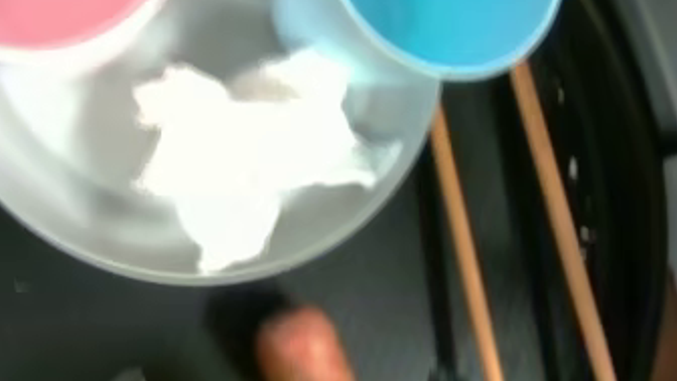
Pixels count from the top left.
Query: what depth is the point at [625, 345] at
[cm]
Result: Around 29.5 cm
Query: Quick one: depth of the point at [339, 279]? [cm]
Result: Around 26.4 cm
Query: Find the depth of the point at [214, 226]. [cm]
Result: Around 24.3 cm
Query: Estimate the camera's range to the point at [492, 345]. [cm]
Result: Around 27.9 cm
Query: depth from camera for the point at [420, 186]
[cm]
Result: Around 27.6 cm
Query: the depth at the point at [526, 295]? [cm]
Result: Around 29.2 cm
Query: Find the depth of the point at [571, 77]. [cm]
Result: Around 29.7 cm
